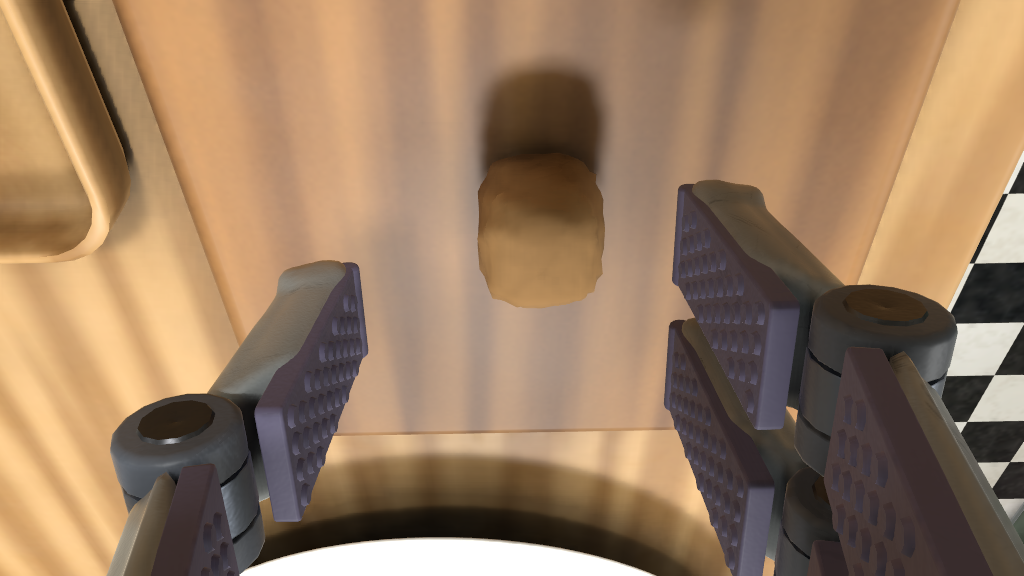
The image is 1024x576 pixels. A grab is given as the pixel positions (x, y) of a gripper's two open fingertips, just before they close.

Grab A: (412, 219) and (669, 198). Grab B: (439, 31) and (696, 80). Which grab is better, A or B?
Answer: A

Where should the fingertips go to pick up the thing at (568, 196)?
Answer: [[431, 206], [647, 204]]

